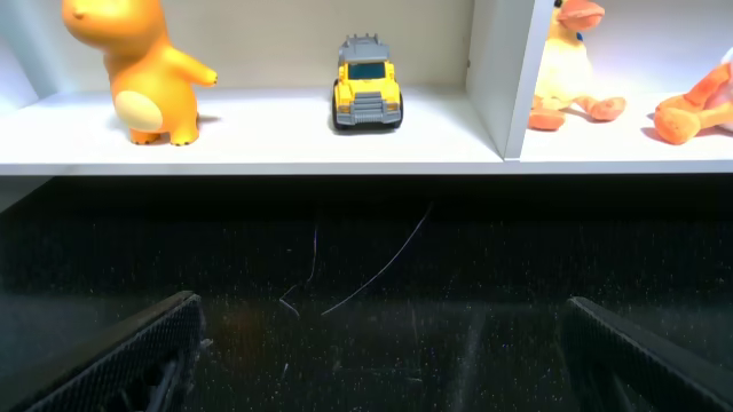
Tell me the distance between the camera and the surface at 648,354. The camera is 2.6 inches from the surface at 648,354.
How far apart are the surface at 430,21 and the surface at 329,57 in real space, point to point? Around 4.7 inches, point to point.
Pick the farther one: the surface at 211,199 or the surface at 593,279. The surface at 211,199 is the more distant one.
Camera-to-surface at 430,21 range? About 16.0 inches.
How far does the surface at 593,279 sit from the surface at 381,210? Roughly 8.2 inches.
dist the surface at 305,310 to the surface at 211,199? I get 8.7 inches.
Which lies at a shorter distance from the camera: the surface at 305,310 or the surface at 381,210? The closer one is the surface at 305,310.
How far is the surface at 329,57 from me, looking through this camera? Somewhere near 17.2 inches.
